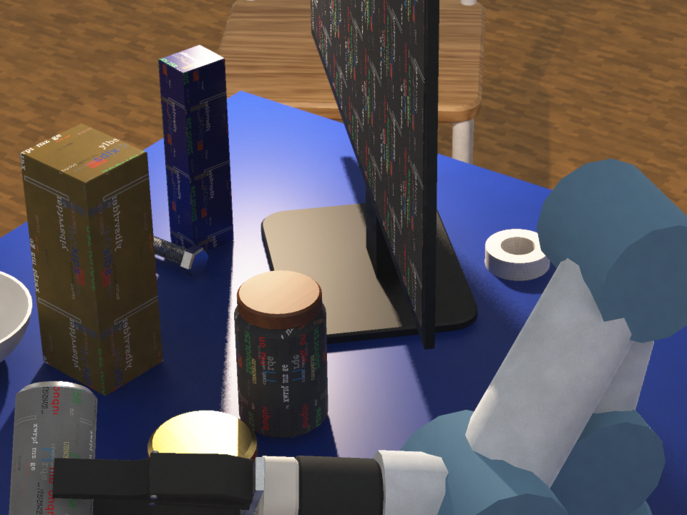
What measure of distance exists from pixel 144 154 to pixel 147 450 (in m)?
0.237

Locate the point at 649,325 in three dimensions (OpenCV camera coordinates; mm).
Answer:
(204, 46, 1307)

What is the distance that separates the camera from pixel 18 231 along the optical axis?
6.102 feet

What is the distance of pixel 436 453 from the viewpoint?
50.95 inches

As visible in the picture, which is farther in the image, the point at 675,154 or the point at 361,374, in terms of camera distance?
the point at 675,154

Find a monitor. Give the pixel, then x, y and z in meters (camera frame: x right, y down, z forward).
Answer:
(398,177), at (0.043, -0.063, 1.526)

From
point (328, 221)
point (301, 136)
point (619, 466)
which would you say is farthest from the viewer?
point (301, 136)

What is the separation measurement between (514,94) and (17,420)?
9.613 ft

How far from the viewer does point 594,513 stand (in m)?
1.378

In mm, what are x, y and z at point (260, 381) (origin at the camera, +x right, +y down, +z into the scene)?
(-66, 98, 1545)

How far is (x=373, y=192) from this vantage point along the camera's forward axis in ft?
5.450

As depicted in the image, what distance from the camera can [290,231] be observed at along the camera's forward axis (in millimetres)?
1834

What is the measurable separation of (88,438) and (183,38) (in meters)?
3.159

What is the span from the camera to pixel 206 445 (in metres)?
1.513

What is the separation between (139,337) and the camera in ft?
5.370

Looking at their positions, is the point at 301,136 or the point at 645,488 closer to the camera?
the point at 645,488

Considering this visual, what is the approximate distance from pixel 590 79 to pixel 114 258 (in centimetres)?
270.6

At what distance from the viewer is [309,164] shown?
1963 mm

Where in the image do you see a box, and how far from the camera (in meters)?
[197, 147], 1.763 meters
